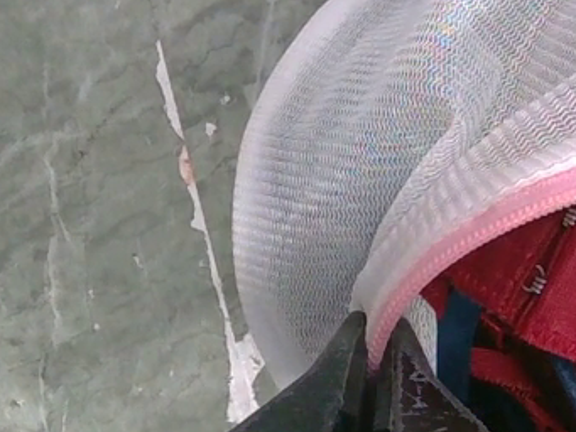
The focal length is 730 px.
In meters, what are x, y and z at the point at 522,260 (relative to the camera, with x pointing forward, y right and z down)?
(0.125, 0.042, 0.008)

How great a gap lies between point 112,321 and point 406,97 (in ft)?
0.333

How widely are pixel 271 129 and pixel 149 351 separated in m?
0.071

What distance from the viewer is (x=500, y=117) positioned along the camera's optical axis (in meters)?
0.123

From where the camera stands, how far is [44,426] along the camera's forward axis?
193mm

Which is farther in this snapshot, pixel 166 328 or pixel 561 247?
pixel 166 328

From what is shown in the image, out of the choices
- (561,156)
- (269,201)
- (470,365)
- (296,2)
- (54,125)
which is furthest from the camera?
(296,2)

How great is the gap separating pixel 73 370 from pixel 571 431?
0.406 feet

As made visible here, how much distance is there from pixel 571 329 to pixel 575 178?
28 millimetres

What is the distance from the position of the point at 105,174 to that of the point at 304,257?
6.4 centimetres

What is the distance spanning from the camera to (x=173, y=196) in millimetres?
200

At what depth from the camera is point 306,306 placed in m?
0.157

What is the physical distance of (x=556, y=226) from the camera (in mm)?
123

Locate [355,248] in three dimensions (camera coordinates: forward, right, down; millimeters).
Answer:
(145, 14, 7)

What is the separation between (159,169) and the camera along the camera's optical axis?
0.650ft

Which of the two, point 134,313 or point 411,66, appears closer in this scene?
point 411,66

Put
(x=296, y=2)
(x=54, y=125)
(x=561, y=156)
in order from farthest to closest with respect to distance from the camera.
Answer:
(x=296, y=2) → (x=54, y=125) → (x=561, y=156)

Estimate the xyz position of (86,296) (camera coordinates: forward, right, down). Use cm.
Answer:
(19.4, -4.9, 2.0)

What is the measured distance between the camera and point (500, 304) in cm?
12.5

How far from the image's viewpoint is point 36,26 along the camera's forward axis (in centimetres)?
18.2

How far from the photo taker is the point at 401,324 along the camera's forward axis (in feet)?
0.418

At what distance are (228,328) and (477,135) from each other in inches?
4.31

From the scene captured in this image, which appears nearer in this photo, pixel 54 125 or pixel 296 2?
pixel 54 125
